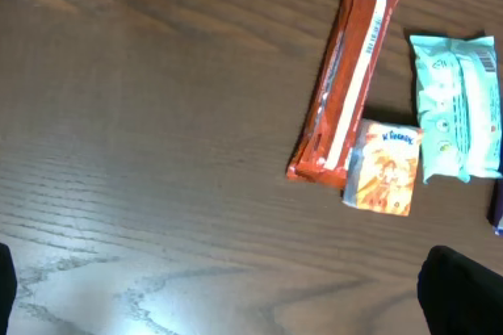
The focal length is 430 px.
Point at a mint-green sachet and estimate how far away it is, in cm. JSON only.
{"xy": [457, 89], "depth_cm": 34.2}
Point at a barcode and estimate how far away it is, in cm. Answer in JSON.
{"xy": [483, 55], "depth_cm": 33.9}
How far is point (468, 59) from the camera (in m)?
0.34
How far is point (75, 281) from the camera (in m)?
0.33
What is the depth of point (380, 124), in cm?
34.4
